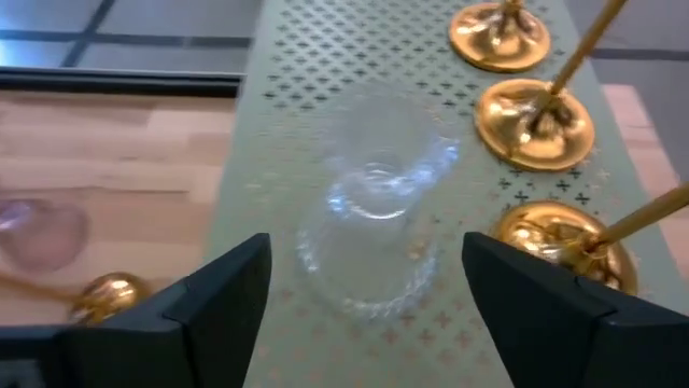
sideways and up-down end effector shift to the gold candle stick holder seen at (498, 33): Right by 94 mm; up by 73 mm
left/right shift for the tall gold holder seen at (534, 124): Right by 97 mm
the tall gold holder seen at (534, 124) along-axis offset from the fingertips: 101 mm
